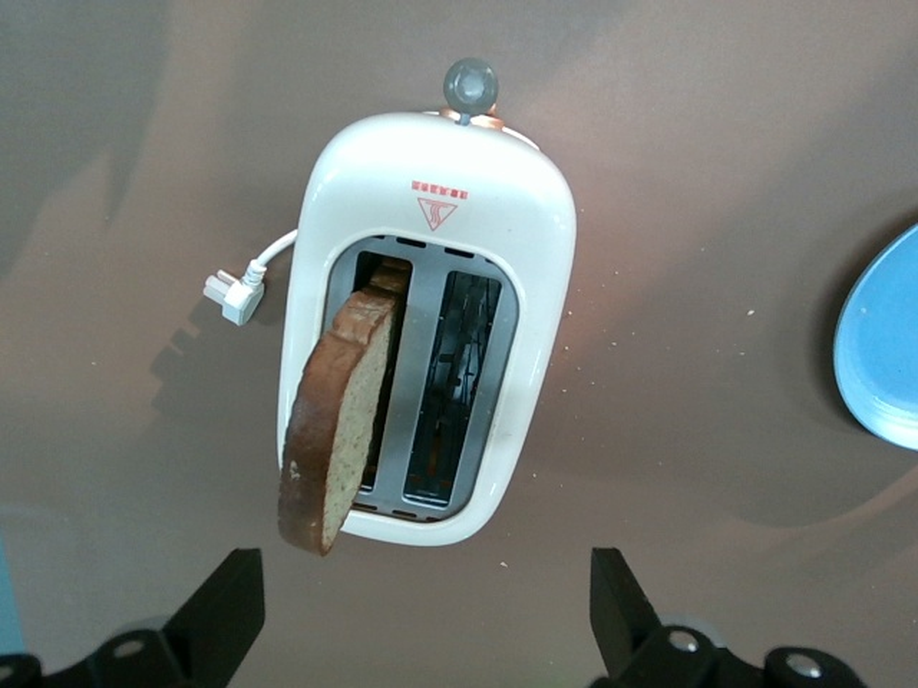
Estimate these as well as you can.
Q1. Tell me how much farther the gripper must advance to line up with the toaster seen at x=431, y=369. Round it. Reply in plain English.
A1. 4 inches from the fingertips.

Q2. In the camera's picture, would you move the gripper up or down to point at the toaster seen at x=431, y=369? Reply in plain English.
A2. Up, toward the toaster seen at x=431, y=369.

